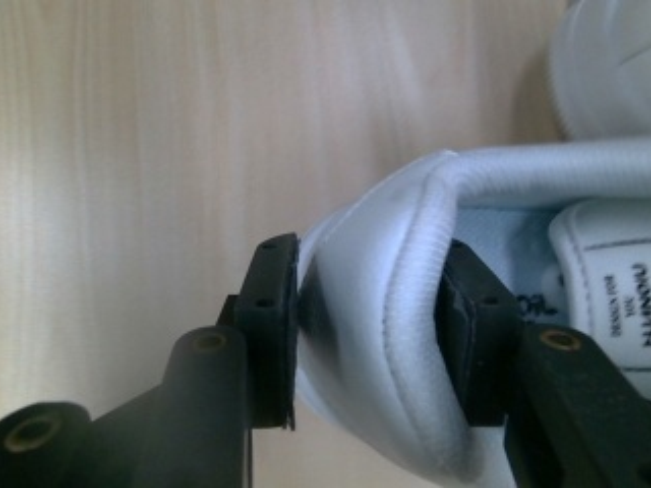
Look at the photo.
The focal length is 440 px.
distance camera the white shoe at (354, 297)
Use cm.
9.0
How far back from the lens is pixel (184, 218) in cm?
19.0
what is distance of pixel (446, 413) to the camera
Use cm.
8.1
How far does pixel (165, 263) lie from the point of view of this shot in cm?
18.7
Please tell me the depth of pixel (37, 399) as seen from the camera. Use cm.
17.6
